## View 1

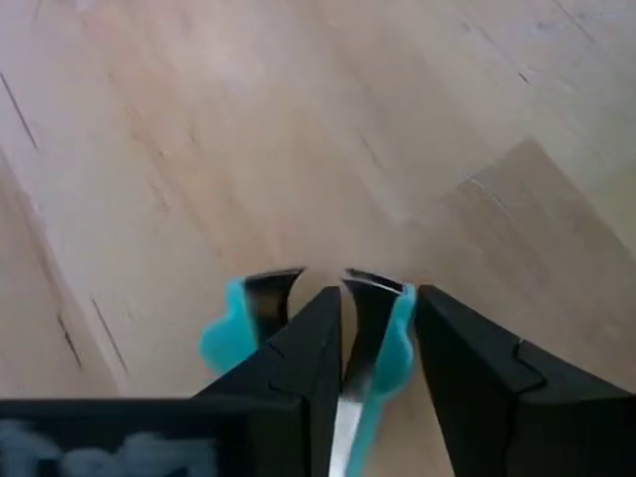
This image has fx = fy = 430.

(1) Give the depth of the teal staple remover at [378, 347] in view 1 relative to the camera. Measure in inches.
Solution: approximately 4.0 inches
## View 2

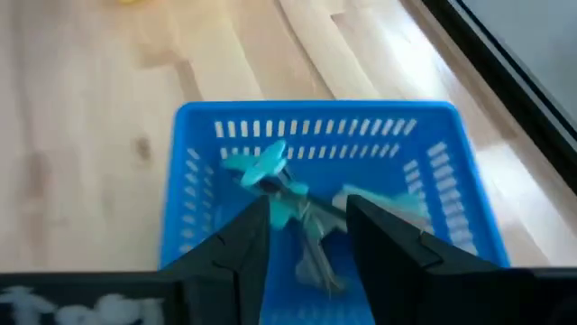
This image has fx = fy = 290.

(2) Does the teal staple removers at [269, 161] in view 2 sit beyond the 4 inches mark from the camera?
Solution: yes
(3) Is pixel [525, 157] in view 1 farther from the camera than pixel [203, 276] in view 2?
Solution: yes
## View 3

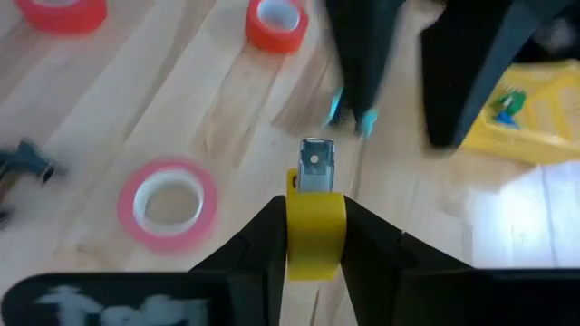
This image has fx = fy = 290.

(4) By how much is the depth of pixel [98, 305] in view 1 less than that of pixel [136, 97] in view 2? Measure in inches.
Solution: 3.3 inches
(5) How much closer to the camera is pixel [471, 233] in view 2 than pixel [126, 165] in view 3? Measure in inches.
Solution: 2.9 inches
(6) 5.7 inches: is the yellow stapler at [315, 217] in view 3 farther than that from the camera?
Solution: no
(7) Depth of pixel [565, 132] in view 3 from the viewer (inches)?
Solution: approximately 12.3 inches
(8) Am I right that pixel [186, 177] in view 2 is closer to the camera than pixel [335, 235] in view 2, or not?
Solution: yes
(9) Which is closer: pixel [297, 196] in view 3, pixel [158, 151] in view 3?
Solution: pixel [297, 196] in view 3
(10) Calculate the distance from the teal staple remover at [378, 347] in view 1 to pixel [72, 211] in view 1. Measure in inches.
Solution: approximately 4.0 inches
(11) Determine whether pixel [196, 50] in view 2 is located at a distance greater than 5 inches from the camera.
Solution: yes
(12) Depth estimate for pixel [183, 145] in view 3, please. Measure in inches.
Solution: approximately 9.2 inches
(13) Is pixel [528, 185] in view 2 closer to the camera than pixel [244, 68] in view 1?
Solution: no
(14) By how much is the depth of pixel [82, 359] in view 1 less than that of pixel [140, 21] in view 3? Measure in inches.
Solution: 5.5 inches
